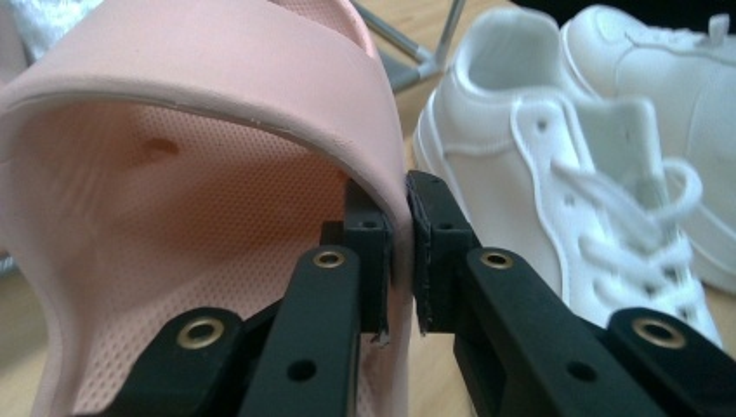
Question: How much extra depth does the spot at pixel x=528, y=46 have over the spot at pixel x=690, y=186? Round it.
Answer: around 3 in

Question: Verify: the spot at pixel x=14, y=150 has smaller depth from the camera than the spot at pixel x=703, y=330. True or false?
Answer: true

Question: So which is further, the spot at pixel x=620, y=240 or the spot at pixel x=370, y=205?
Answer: the spot at pixel x=620, y=240

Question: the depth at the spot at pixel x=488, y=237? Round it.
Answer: around 7 in

